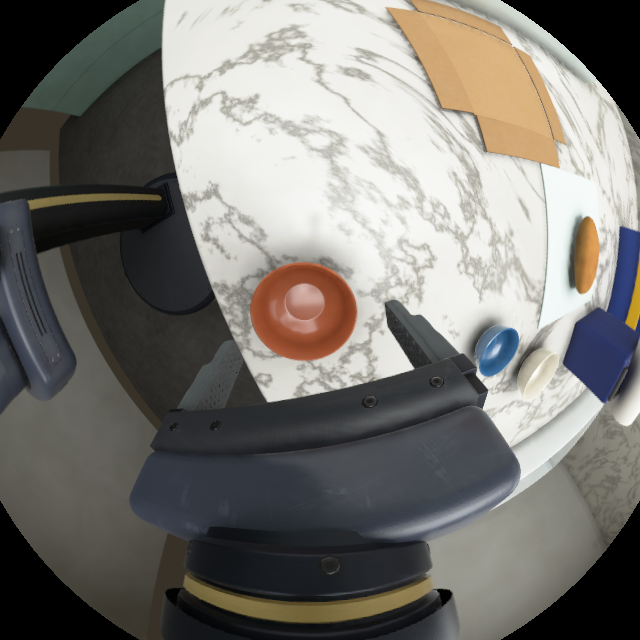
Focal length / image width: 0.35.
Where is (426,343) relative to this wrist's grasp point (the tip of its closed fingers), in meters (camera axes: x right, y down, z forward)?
(0.057, 0.001, -0.062)

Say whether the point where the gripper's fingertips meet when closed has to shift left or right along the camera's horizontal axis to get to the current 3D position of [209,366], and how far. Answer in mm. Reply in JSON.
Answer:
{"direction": "left", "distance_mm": 61}

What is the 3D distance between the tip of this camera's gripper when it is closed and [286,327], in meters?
0.081

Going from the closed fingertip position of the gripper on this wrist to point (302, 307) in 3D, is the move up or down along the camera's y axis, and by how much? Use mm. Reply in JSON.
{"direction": "up", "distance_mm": 22}

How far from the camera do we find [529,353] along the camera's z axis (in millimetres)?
285

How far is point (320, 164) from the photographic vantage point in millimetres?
174

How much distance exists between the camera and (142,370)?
122.6cm

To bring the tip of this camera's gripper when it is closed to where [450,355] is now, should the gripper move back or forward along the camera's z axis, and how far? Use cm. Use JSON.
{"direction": "back", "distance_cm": 7.5}

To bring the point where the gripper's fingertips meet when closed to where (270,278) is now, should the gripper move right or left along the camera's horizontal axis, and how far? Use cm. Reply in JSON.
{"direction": "left", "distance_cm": 3.5}

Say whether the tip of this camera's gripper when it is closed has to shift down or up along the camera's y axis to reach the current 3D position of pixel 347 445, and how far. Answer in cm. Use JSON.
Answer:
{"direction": "down", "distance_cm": 2.1}

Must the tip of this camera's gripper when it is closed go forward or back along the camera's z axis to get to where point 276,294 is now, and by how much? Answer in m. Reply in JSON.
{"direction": "forward", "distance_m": 0.062}

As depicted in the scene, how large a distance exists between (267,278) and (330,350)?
90 millimetres

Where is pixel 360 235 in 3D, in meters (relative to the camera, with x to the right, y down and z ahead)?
(0.040, -0.083, 0.205)

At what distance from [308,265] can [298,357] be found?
0.090 meters

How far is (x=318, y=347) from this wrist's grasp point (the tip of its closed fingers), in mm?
69

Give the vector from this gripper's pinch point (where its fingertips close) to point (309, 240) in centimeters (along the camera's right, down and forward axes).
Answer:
(-0.3, -8.7, 5.1)

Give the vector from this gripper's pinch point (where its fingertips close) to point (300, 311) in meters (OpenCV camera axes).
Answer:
(-0.013, -0.018, 0.075)

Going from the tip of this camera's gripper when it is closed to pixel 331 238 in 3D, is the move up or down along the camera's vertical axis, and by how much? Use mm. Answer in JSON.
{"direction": "up", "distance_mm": 89}

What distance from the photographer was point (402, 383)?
0.061 m

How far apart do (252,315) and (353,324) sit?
91 millimetres
